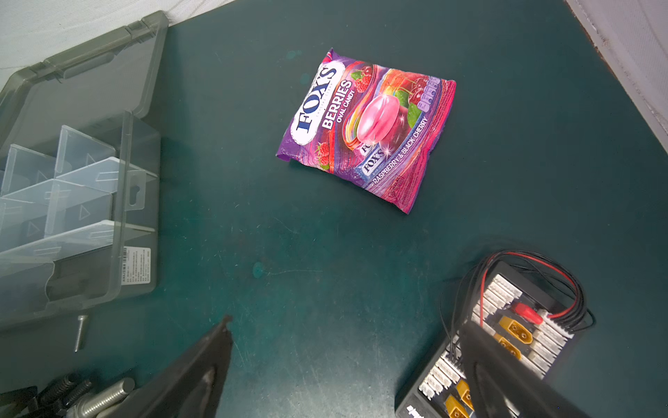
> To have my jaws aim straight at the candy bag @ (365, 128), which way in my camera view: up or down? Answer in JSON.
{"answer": "up"}
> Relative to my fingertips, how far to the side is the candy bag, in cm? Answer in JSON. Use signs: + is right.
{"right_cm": 2.3}
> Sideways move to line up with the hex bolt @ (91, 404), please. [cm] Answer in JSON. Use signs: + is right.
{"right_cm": -24.1}
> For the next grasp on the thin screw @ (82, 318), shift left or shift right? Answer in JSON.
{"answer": "left"}
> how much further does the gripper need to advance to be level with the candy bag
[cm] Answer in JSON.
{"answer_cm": 17.0}
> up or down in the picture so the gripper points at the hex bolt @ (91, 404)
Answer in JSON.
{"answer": "down"}
